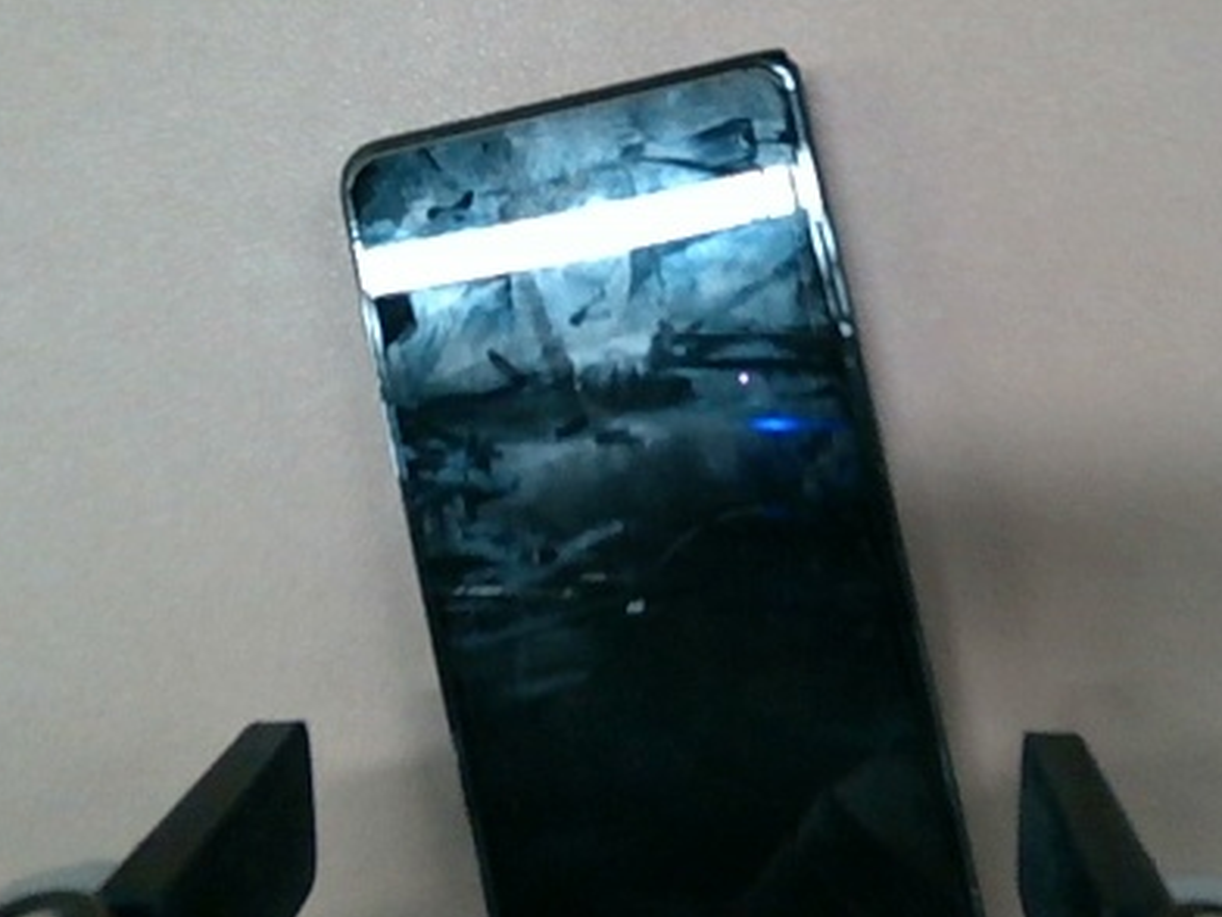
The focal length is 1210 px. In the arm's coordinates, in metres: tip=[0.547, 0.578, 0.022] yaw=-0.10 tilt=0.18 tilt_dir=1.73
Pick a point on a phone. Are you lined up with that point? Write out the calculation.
Phone: at (656, 569)
Spot straight below the gripper: (683, 742)
Error right in the picture: about -0.003 m
Error up in the picture: about 0.025 m
Picture right, in the arm's axes = (cos(yaw), sin(yaw)) = (cos(-0.10), sin(-0.10)) = (0.995, -0.100)
Picture up, in the arm's axes = (-sin(yaw), cos(yaw)) = (0.100, 0.995)
Move = error right * picture right + error up * picture up = -0.003 * (0.995, -0.100) + 0.025 * (0.100, 0.995) = (0.000, 0.025) m
New position = tip + move = (0.547, 0.578) + (0.000, 0.025) = (0.547, 0.603) m
Length of the move = sqrt(0.000^2 + 0.025^2) = 0.025 m
Lined up (within 0.02 m)? 0.025 >= 0.02, so no
